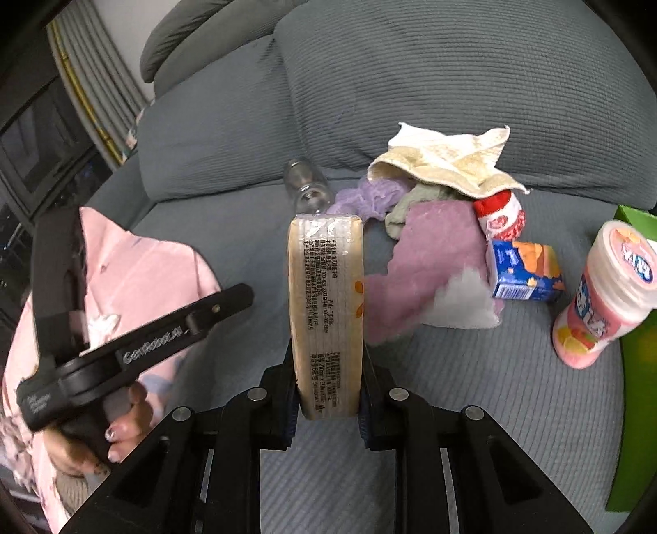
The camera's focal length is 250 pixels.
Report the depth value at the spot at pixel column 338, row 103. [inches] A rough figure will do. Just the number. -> 12
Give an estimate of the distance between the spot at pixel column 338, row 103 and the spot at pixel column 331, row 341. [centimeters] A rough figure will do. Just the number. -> 37
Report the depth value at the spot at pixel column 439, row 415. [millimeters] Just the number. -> 68
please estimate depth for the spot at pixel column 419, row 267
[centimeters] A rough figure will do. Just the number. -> 23
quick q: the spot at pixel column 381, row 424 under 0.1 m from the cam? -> yes
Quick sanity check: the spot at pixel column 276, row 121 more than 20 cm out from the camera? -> yes
